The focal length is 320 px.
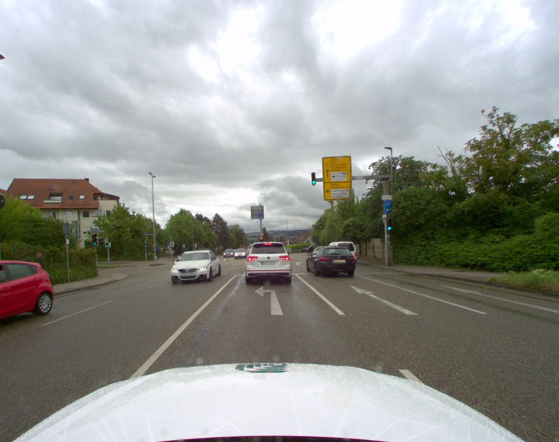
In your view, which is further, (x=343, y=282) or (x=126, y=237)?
(x=126, y=237)

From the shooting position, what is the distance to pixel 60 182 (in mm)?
54393

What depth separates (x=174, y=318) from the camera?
6.48 m

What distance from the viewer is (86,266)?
18553 mm

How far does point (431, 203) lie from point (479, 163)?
3421 mm

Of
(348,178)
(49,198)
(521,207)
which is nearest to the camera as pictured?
(521,207)

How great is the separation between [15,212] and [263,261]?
1635 centimetres

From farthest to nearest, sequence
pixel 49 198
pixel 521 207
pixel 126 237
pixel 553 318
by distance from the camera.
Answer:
pixel 49 198
pixel 126 237
pixel 521 207
pixel 553 318

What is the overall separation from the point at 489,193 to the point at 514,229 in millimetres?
2602

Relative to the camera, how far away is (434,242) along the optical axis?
66.6 ft

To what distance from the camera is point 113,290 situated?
39.7 ft

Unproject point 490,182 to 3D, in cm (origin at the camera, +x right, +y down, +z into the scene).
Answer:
(1187, -210, 1918)

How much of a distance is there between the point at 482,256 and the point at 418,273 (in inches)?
135

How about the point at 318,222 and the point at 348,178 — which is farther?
the point at 318,222

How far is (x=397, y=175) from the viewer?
27164mm

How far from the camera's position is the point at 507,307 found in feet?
25.0

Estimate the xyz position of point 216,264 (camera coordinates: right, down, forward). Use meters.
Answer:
(-3.23, 2.17, 15.61)

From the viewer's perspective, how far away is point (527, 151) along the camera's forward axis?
17.3 m

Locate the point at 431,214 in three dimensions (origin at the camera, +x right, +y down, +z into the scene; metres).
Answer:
(9.27, -0.32, 20.39)

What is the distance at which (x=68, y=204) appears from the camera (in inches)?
1971

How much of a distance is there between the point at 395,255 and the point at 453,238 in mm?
5254

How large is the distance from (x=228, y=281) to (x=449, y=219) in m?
15.1

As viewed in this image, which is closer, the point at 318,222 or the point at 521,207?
the point at 521,207
